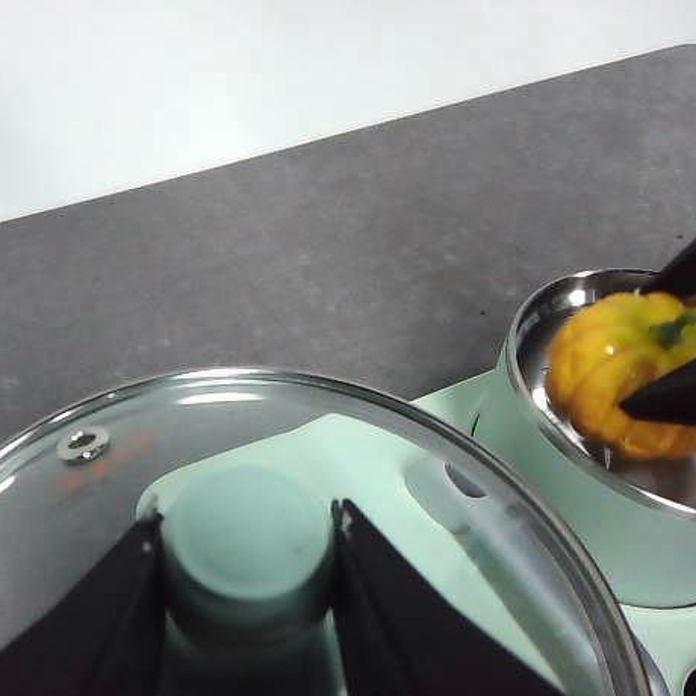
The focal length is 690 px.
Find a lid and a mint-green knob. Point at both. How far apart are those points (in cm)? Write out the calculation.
Lid: at (198, 445), depth ≈ 18.0 cm
Mint-green knob: at (245, 530), depth ≈ 11.0 cm
Difference across the image ≈ 1.4 cm
Depth difference = 18.0 - 11.0 = 7.0 cm
Straight-line distance = sqrt(difference across the image^2 + depth difference^2) = sqrt(1.4^2 + 7.0^2) = 7.1 cm
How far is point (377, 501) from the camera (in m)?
0.172
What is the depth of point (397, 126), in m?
0.761
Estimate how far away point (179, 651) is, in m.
0.112
